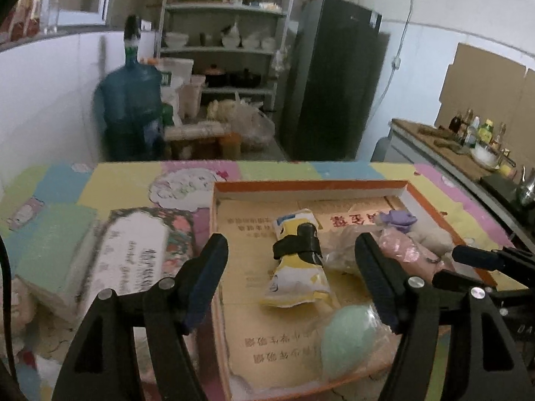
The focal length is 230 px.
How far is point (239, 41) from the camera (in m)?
1.51
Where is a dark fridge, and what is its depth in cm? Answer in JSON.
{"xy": [332, 76], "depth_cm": 171.1}
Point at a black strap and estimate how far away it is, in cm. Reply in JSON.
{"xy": [296, 247], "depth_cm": 18.9}
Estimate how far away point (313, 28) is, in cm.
150.4
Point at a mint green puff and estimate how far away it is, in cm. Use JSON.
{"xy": [348, 337], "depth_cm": 12.3}
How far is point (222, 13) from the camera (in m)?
1.49
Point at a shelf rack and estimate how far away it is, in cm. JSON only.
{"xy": [228, 27], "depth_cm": 156.8}
